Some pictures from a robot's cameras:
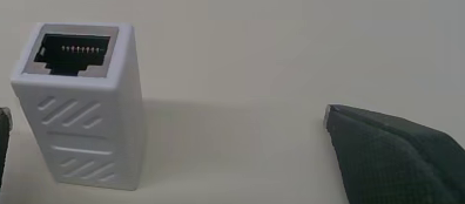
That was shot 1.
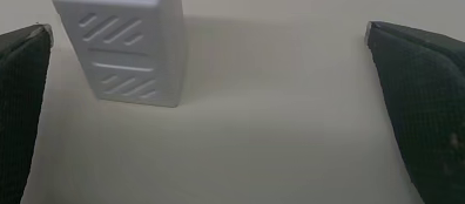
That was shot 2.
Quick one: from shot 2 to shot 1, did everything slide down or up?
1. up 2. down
2
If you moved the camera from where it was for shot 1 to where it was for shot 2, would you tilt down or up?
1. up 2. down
2
